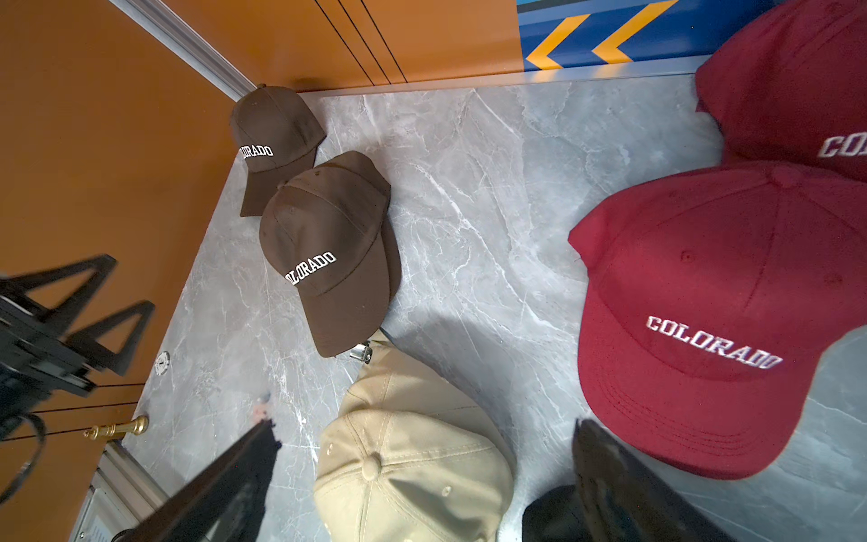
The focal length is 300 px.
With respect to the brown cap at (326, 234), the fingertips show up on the right side of the frame.
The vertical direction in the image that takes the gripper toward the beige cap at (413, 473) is down.
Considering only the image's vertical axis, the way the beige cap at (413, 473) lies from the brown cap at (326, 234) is down.
